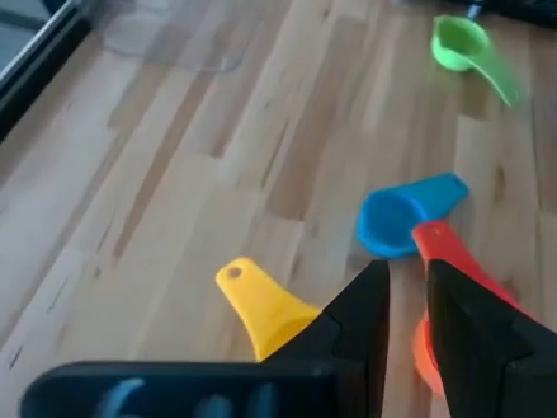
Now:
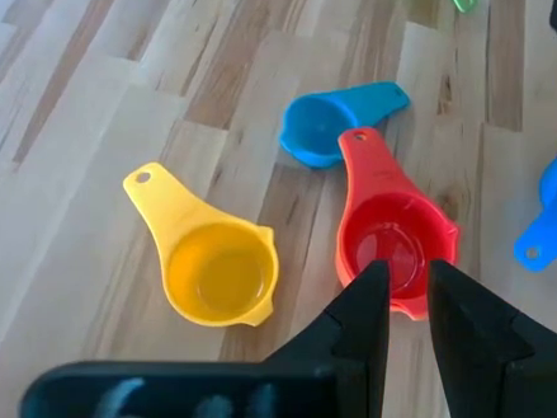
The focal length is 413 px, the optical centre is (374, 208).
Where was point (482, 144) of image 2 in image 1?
[538, 230]
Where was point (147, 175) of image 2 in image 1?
[239, 270]
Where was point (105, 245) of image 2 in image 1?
[195, 337]
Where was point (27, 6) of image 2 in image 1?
[127, 112]
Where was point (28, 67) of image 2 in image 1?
[127, 167]
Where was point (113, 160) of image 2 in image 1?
[201, 253]
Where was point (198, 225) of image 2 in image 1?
[290, 320]
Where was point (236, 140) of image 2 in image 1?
[312, 231]
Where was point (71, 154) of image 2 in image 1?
[163, 247]
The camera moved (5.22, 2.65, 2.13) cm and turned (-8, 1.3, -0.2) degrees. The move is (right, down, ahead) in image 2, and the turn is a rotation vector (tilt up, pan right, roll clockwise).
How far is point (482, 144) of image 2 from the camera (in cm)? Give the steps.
Same point in image 1: (538, 230)
Lens distortion: small
With the camera's turn undone = (538, 230) rotated by (8, -1.3, 0.2) degrees = (528, 173)
Disparity in x = 528 - 482 = 46 px
Pixels from centre = 528 - 374 = 154 px
Depth = (focal length * move right - pixels from centre * move ahead) / disparity = (413 * 5.22 - 154 * 2.13) / 46 = (2155.86 - 328.02) / 46 = 1827.84 / 46 = 39.7 cm
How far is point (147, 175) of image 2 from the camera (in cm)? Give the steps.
Same point in image 1: (239, 270)
Lens distortion: small
With the camera's turn undone = (239, 270) rotated by (8, -1.3, 0.2) degrees = (230, 212)
Disparity in x = 230 - 147 = 83 px
Pixels from centre = 230 - 374 = -144 px
Depth = (focal length * move right - pixels from centre * move ahead) / disparity = (413 * 5.22 - (-144) * 2.13) / 83 = (2155.86 - (-306.72)) / 83 = 2462.58 / 83 = 29.7 cm
